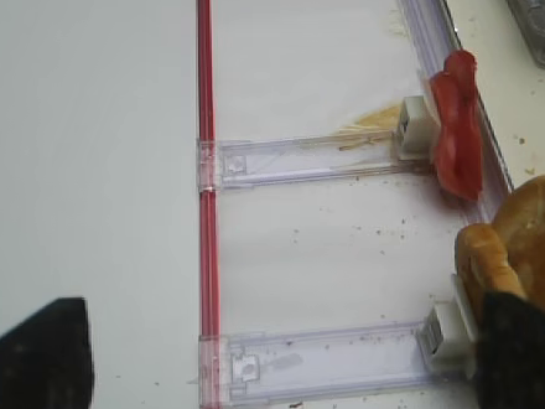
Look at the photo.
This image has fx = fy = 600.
Input: 0.73 meters: is the spot at pixel (257,275) farther than that from the camera?
Output: Nope.
Input: I'd like the distance from the camera to the spot at pixel (403,6).
Output: Around 0.484 meters.
Input: checking depth order, the spot at pixel (422,71) or the spot at pixel (297,367) nearer the camera?
Output: The spot at pixel (297,367).
Input: Range to the spot at pixel (139,13)?
Output: Around 0.498 meters.
Input: How far off is the spot at pixel (139,13) from the spot at pixel (257,275)?
Output: Around 0.260 meters.
Input: What's the camera depth reading for the spot at pixel (29,286)?
Output: Around 0.368 meters.
Input: Give me the depth of the spot at pixel (26,189).
Output: Around 0.407 meters.
